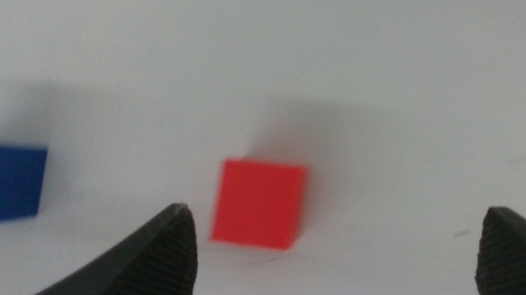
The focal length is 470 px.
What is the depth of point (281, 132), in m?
0.33
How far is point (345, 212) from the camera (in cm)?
32.4
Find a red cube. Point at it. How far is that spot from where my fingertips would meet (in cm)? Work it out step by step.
Where the fingertips would meet: at (335, 243), depth ≈ 11.9 cm
Red cube: at (258, 203), depth ≈ 26.0 cm
Forward = object depth - fingertip depth = 26.0 - 11.9 = 14.1 cm
Right of the fingertips ≈ -3.4 cm
Down from the fingertips ≈ 1.6 cm
Total distance = √(forward² + right² + down²) = √(14.1² + (-3.4)² + 1.6²) = 14.6 cm
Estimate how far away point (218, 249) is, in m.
0.33
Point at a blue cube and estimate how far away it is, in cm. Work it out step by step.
Pixel: (12, 182)
Edge pixels: (13, 145), (13, 219)
Size in the image = 219 - 145 = 74 px
Physical size ≈ 5.2 cm
Depth = focal length · physical size / size in the image = 470 · 5.2 / 74 = 33.0 cm
